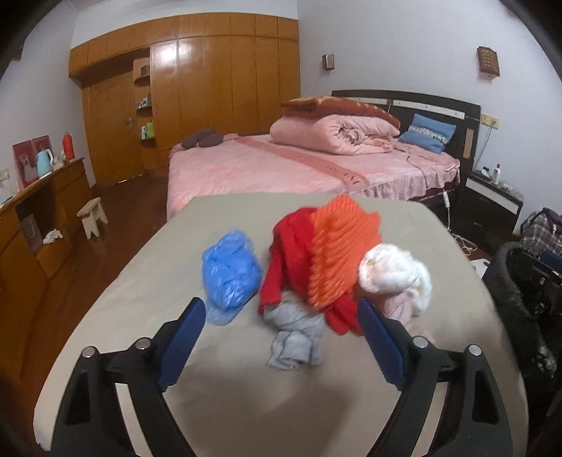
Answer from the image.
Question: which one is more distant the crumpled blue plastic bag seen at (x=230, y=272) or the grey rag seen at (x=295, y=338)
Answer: crumpled blue plastic bag

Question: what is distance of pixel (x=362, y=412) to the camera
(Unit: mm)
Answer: 121

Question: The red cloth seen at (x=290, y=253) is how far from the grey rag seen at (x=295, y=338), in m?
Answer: 0.075

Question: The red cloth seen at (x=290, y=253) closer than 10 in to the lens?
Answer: yes

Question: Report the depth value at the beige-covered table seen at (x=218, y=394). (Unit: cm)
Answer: 14.0

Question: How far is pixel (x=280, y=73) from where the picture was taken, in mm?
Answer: 2645

